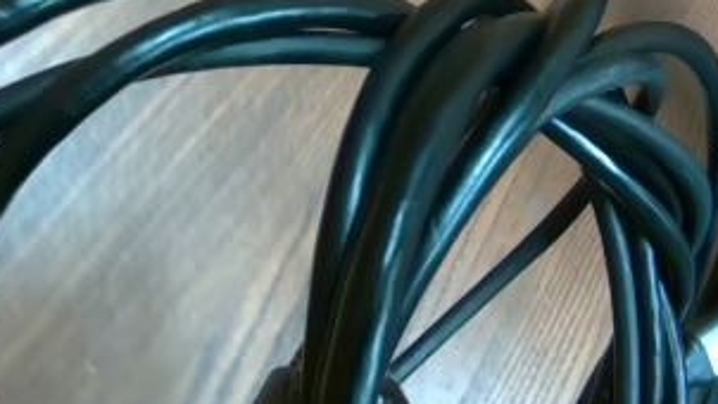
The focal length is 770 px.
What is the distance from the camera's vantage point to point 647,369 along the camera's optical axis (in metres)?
0.12

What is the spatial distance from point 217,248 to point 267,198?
0.03m

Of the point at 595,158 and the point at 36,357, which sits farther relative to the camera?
the point at 36,357

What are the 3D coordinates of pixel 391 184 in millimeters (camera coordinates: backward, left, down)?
(-86, -4, -2)

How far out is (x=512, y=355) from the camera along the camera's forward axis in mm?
368

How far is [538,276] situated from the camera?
1.239 ft

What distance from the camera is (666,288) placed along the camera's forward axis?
5.05 inches

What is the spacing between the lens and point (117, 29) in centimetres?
30.5

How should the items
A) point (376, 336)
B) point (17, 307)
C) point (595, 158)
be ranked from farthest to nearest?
point (17, 307), point (595, 158), point (376, 336)

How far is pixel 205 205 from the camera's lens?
12.35 inches

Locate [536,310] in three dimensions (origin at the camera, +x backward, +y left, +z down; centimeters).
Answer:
(-37.5, -8.4, 5.1)

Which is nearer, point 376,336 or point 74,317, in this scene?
point 376,336

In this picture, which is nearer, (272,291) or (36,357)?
(36,357)

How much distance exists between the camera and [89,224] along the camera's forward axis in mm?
295

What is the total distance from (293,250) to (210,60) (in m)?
0.23

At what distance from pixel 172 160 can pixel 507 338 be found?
17.5 centimetres

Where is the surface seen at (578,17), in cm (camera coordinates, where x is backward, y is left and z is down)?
(-9.8, -2.8, -2.4)

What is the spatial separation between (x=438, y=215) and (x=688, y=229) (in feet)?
0.20

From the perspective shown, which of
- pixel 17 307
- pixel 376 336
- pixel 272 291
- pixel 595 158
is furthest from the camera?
pixel 272 291

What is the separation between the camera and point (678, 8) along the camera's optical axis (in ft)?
1.42

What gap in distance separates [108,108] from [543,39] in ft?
0.78

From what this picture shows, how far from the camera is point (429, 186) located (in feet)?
0.28
